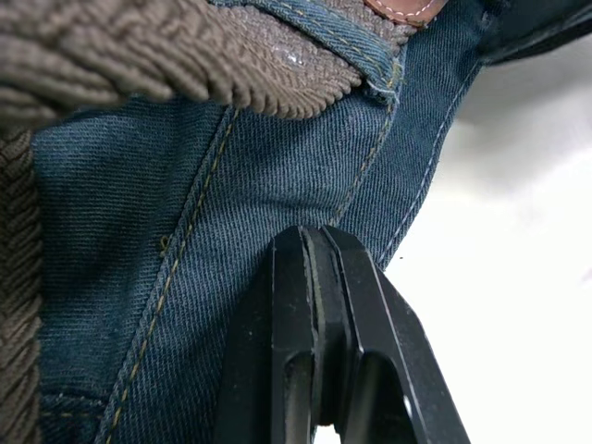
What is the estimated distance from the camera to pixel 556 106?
0.16 meters

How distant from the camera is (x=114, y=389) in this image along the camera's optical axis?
7.7cm

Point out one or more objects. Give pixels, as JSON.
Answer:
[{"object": "belt", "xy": [186, 65]}]

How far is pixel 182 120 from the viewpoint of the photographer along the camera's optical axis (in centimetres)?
9.2

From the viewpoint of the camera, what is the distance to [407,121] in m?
0.11

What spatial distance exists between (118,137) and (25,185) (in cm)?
2.2

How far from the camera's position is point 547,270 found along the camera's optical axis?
145 millimetres

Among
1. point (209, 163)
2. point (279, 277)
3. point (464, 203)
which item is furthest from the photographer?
point (464, 203)

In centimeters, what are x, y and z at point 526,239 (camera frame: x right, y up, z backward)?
(9.3, -0.8, -14.2)

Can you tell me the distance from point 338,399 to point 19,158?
0.08 meters

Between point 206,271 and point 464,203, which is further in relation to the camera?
point 464,203

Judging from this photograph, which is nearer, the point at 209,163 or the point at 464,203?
the point at 209,163

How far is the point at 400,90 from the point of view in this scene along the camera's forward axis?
0.11m

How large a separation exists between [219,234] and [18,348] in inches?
1.85

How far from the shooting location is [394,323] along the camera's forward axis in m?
0.06

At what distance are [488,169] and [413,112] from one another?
0.161 ft

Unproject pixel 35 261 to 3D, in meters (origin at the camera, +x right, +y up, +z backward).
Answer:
(-0.055, -0.009, -0.077)

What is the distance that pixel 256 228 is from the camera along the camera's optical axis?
91 mm
